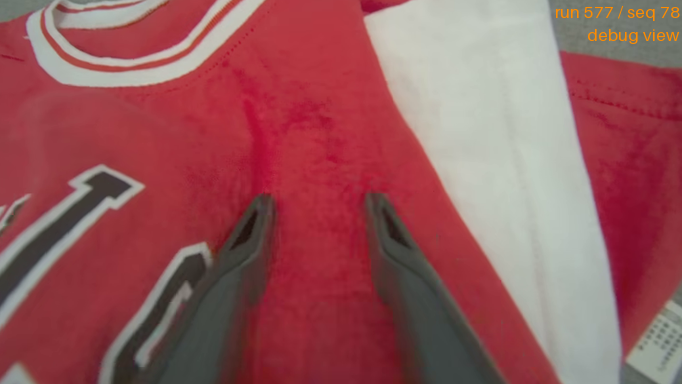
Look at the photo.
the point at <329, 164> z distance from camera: 11.5 cm
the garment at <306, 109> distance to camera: 11.9 cm
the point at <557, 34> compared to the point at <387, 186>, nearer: the point at <387, 186>
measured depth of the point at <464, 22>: 10.9 cm
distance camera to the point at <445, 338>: 7.1 cm
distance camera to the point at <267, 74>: 12.0 cm
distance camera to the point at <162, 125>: 11.5 cm
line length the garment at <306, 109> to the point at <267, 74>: 2.1 cm
